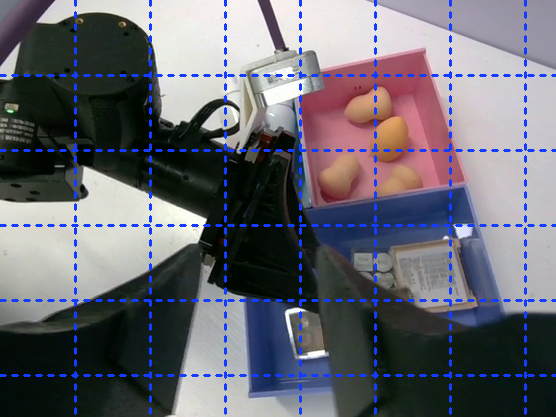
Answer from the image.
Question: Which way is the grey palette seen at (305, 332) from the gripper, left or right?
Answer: right

